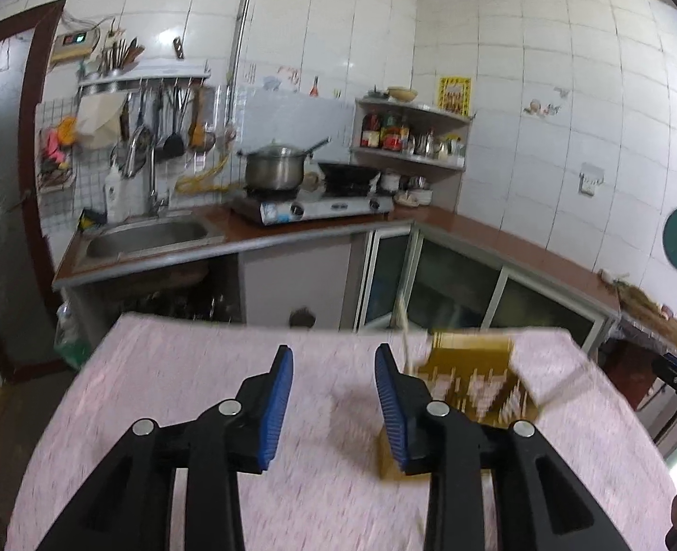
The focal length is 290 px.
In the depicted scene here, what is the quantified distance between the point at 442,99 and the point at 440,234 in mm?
1111

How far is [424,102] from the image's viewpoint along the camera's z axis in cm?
180.2

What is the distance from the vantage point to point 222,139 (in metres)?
1.201

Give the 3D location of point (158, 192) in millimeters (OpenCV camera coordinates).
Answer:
(-748, -353, 1028)

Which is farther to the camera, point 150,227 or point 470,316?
point 470,316

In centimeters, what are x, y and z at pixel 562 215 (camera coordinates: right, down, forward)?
(128.4, -35.3, 129.8)

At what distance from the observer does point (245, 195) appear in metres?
1.124

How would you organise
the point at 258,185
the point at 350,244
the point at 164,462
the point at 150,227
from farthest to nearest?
the point at 350,244 → the point at 258,185 → the point at 150,227 → the point at 164,462

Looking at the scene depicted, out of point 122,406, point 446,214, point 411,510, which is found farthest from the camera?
point 446,214

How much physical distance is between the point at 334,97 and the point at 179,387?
170.4 cm

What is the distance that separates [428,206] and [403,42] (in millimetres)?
1292

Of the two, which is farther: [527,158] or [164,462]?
[527,158]

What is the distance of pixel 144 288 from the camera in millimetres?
794

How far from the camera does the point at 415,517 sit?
0.771 ft

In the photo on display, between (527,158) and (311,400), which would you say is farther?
(527,158)

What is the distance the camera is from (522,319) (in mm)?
1126

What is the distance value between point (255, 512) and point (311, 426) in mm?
141

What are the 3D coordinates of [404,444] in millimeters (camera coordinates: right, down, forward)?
(18, 45, 68)

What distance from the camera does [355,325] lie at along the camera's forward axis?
59.04 inches

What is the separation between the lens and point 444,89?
165.9cm

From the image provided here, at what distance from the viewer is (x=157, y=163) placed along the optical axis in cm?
101.8

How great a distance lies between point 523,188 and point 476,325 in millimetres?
892

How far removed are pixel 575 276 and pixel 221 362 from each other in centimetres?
145.6
